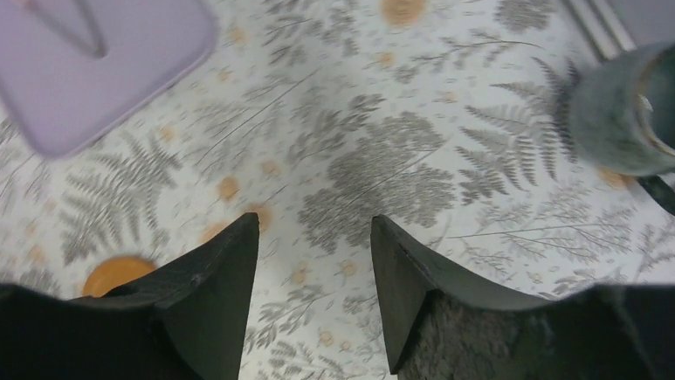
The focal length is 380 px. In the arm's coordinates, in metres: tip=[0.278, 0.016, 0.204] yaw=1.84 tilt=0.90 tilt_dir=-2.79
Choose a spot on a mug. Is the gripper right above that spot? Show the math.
Mug: at (627, 98)
Where the gripper would land: (338, 201)
Offset right in the picture ≈ 0.195 m
Offset up in the picture ≈ 0.072 m
Picture right, in the arm's axes = (cos(yaw), sin(yaw)) = (cos(1.84), sin(1.84)) = (-0.266, 0.964)
Picture up, in the arm's axes = (-sin(yaw), cos(yaw)) = (-0.964, -0.266)
Move = offset right × picture right + offset up × picture up = 0.195 × (-0.266, 0.964) + 0.072 × (-0.964, -0.266) = (-0.121, 0.169) m
Goal = tip + move = (0.278, 0.016) + (-0.121, 0.169) = (0.157, 0.185) m
Length of the move = √((-0.121)² + 0.169²) = 0.208 m
Lined up (within 0.02 m)? 0.208 ≥ 0.02, so no
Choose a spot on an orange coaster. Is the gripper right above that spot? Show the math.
Orange coaster: at (120, 269)
Where the gripper would land: (338, 201)
Offset right in the picture ≈ -0.210 m
Offset up in the picture ≈ -0.066 m
Picture right, in the arm's axes = (cos(yaw), sin(yaw)) = (cos(1.84), sin(1.84)) = (-0.266, 0.964)
Picture up, in the arm's axes = (-sin(yaw), cos(yaw)) = (-0.964, -0.266)
Move = offset right × picture right + offset up × picture up = -0.210 × (-0.266, 0.964) + (-0.066) × (-0.964, -0.266) = (0.119, -0.185) m
Goal = tip + move = (0.278, 0.016) + (0.119, -0.185) = (0.397, -0.169) m
Length of the move = √(0.119² + (-0.185)²) = 0.220 m
Lined up (within 0.02 m)? 0.220 ≥ 0.02, so no
